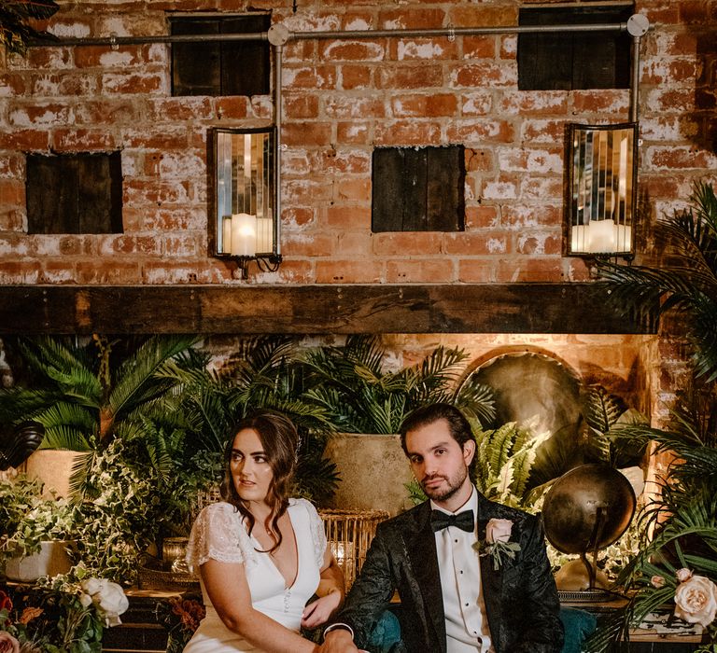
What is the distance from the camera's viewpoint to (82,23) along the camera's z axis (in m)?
4.11

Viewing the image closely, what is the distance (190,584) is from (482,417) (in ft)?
6.25

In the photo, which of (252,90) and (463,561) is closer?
(463,561)

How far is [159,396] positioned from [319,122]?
1.79 meters

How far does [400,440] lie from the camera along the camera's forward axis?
12.2 feet

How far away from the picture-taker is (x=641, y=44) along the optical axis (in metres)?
3.91

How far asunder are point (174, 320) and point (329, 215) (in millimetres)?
1032

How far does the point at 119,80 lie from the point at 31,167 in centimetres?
74

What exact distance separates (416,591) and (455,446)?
57 cm

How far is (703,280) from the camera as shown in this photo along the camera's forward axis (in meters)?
3.50

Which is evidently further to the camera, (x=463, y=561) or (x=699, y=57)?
(x=699, y=57)

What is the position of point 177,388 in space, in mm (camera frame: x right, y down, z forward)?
(-1036, 356, 4188)

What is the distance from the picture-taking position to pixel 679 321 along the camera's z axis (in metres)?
3.87

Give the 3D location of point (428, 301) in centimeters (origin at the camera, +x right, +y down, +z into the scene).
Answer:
(38, -13, 392)

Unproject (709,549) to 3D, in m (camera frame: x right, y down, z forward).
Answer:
(1.64, 1.05, 3.43)

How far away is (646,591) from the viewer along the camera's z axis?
2943 mm

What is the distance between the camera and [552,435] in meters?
4.40

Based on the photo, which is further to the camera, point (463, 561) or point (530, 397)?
point (530, 397)

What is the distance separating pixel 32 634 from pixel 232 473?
4.48ft

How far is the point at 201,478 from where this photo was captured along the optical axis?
3762 millimetres

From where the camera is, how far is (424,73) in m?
3.97
